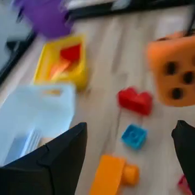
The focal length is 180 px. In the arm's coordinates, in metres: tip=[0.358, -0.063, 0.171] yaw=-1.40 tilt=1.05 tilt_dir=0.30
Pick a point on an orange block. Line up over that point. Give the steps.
Orange block: at (112, 176)
Spot straight below the gripper: (150, 192)
Gap right in the image: about -0.049 m
Gap up in the image: about 0.018 m
Image right, in the arm's axes = (cos(yaw), sin(yaw)) = (cos(-1.40), sin(-1.40)) = (0.170, -0.985)
Image up, in the arm's axes = (-sin(yaw), cos(yaw)) = (0.985, 0.170)
Move = gap right * image right + gap up * image up = -0.049 * (0.170, -0.985) + 0.018 * (0.985, 0.170) = (0.009, 0.051) m
Goal = tip + move = (0.358, -0.063) + (0.009, 0.051) = (0.367, -0.012) m
Length of the move = sqrt(0.009^2 + 0.051^2) = 0.052 m
Lined up to begin with (within 0.02 m)? 0.052 >= 0.02, so no
